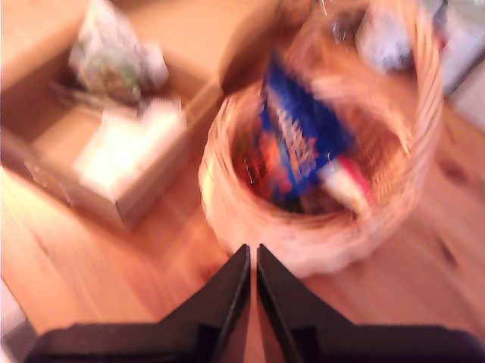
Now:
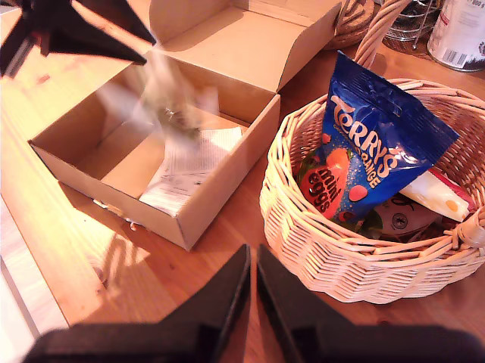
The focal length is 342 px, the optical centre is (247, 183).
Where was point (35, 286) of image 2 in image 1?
out of view
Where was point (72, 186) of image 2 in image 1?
[6, 155]
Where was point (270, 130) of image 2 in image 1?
[210, 112]
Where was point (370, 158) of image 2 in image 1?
[293, 150]
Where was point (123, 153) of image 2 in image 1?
[59, 122]
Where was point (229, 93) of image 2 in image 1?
[172, 71]
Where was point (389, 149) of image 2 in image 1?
[308, 144]
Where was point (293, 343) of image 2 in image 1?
on the gripper
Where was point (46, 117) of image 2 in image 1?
out of view
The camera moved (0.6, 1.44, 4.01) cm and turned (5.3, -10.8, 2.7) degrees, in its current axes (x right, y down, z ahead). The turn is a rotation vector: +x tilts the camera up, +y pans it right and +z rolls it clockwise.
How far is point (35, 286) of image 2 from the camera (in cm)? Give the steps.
Same point in image 1: out of view, so can't triangulate
Depth ≈ 34.7 cm
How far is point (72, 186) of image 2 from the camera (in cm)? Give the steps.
Same point in image 1: (6, 155)
Lens distortion: small
With the camera's turn undone = (6, 155) rotated by (-5.3, 10.8, -2.7) degrees = (92, 197)
Shift in x = 92 - 72 = 20 px
Pixels from centre = 92 - 247 = -155 px
Depth = (focal length × move right - pixels from centre × move ahead) / shift = (342 × 0.6 - (-155) × 4.01) / 20 = (205.2 - (-621.55)) / 20 = 826.75 / 20 = 41.3 cm
